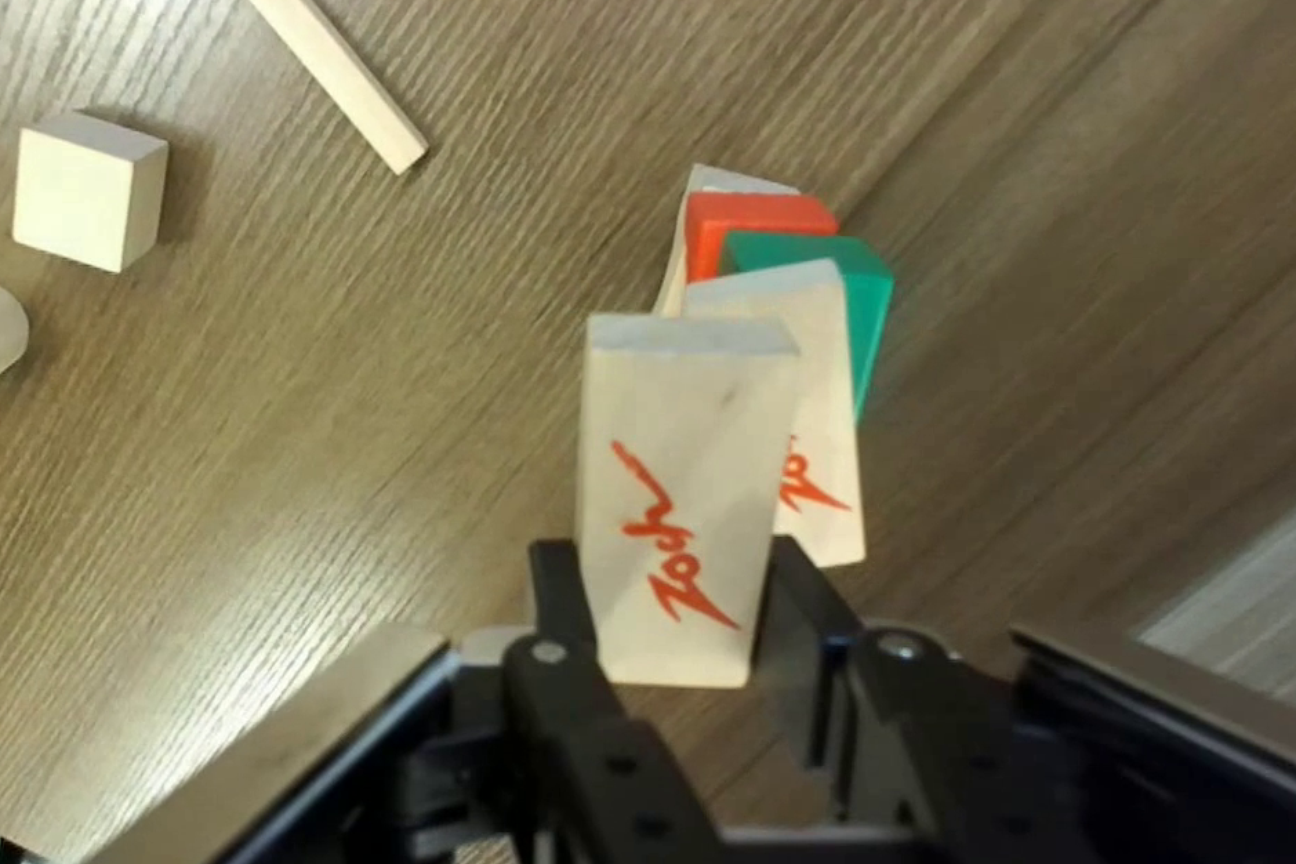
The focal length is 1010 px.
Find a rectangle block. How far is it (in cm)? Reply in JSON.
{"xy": [690, 447], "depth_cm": 15.1}
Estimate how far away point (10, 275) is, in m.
0.303
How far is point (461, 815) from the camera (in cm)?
12.0
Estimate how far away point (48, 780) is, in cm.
40.7
